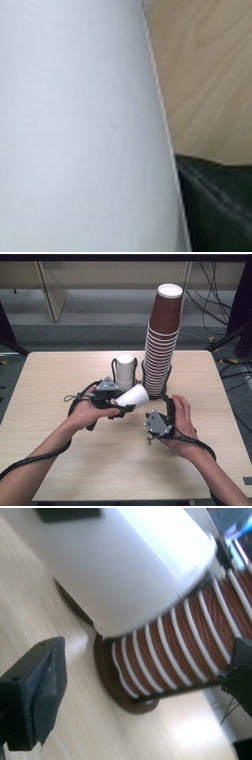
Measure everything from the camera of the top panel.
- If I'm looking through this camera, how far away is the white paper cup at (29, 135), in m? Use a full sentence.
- In this image, the depth of the white paper cup at (29, 135) is roughly 0.072 m.
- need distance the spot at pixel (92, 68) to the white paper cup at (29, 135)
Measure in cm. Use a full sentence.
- The white paper cup at (29, 135) lies at a distance from the spot at pixel (92, 68) of about 1.8 cm.
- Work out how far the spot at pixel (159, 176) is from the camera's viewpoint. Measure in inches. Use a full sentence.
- The range from the camera to the spot at pixel (159, 176) is 3.3 in.
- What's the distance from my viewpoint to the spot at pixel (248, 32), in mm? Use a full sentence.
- Seen from the camera, the spot at pixel (248, 32) lies at a depth of 364 mm.
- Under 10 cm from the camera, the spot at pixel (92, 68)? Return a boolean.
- true
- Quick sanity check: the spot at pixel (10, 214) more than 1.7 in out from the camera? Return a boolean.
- true
